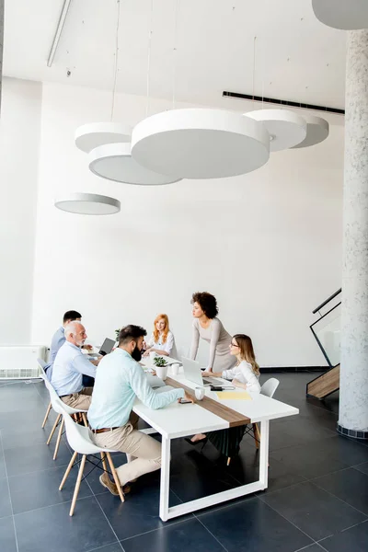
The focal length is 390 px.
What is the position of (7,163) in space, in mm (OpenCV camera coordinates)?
(-3034, -1941, 6668)

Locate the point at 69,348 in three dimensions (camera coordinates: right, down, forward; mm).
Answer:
(-1097, 692, 3707)

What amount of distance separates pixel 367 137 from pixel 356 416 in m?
3.32

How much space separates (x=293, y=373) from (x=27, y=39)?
7460mm

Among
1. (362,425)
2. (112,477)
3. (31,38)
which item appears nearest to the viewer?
(112,477)

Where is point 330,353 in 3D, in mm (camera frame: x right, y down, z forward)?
(2440, 1293, 6438)

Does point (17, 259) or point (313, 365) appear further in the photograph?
point (313, 365)

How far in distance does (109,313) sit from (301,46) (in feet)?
17.4

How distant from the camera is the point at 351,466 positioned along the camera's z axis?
3.78 meters

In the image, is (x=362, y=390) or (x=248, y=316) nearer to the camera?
(x=362, y=390)

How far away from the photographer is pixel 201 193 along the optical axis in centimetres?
764

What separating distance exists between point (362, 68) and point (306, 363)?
223 inches

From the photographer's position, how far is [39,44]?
18.6 ft

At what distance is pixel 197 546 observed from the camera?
2512mm

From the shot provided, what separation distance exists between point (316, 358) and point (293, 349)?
1.97 ft

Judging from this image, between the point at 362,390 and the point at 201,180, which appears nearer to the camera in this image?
the point at 362,390

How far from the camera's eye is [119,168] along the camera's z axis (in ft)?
12.2

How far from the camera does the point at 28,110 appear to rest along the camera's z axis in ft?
22.2

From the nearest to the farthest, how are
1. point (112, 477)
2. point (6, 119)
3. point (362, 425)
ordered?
point (112, 477) < point (362, 425) < point (6, 119)

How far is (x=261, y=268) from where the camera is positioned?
7.97 metres

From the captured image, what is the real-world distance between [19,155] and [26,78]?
134 cm

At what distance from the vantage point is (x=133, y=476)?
3.07 meters

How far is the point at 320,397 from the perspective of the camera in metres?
6.11
